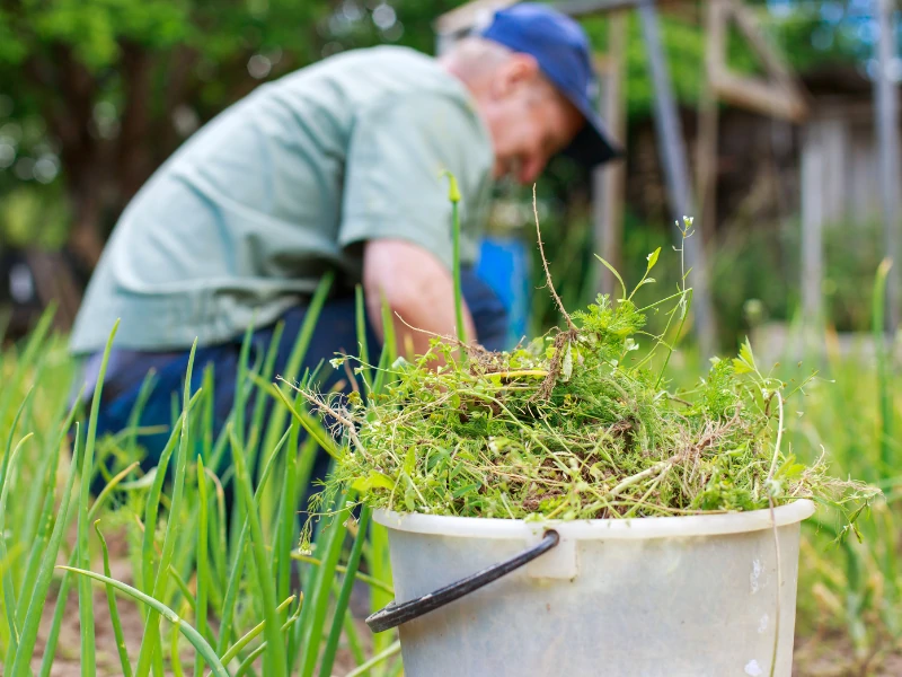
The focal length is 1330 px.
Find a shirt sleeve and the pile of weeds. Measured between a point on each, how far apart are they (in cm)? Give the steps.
Shirt sleeve: pixel (413, 173), depth: about 163.7 cm
Pile of weeds: pixel (575, 427), depth: about 95.5 cm
Difference across the image: about 29.8 cm
Depth difference = 163.7 - 95.5 = 68.2 cm
Total distance = sqrt(difference across the image^2 + depth difference^2) = sqrt(29.8^2 + 68.2^2) = 74.4 cm
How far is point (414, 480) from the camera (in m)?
0.930
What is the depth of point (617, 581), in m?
0.881
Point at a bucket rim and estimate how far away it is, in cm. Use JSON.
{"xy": [600, 526], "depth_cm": 87.6}
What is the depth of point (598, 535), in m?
0.876
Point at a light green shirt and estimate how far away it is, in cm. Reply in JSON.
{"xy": [291, 199], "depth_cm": 177.1}
